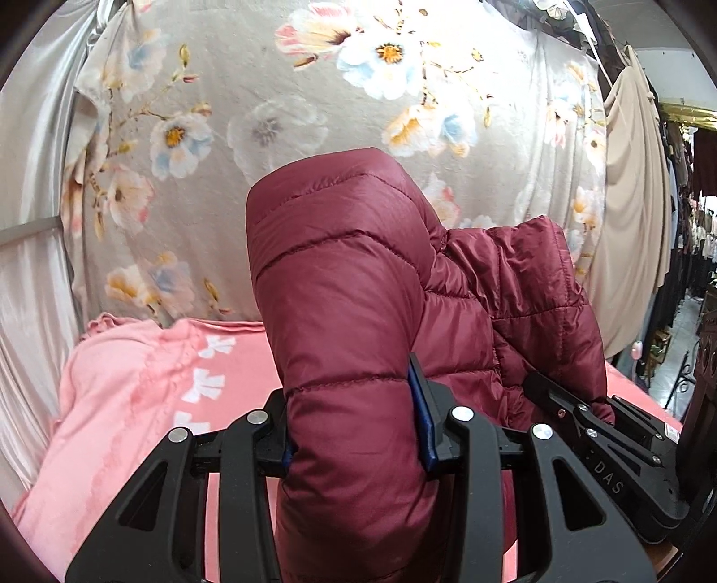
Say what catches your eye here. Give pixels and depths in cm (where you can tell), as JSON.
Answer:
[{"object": "grey floral hanging cloth", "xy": [314, 112], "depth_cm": 49.1}, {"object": "maroon quilted puffer jacket", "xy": [359, 278]}]

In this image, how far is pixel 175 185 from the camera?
48.9 cm

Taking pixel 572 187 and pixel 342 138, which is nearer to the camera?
pixel 342 138

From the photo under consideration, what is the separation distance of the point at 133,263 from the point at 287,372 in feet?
2.376

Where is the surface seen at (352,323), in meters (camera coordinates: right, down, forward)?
(-0.002, 0.012, 0.101)

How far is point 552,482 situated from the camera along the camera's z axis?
0.044 m

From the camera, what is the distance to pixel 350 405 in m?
0.083

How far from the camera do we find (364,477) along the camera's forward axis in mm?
70

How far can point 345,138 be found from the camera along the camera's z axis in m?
0.533

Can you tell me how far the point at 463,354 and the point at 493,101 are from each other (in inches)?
32.19

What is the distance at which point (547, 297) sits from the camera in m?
0.150

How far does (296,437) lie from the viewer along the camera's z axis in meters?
0.076

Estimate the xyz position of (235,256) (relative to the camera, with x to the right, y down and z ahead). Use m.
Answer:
(-0.292, -0.081, 0.605)

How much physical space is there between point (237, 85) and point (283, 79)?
0.330ft

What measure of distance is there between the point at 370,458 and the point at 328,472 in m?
0.014

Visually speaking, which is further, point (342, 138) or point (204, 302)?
point (204, 302)

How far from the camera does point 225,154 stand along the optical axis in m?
0.487

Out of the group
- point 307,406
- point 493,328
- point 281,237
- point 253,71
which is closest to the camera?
point 307,406
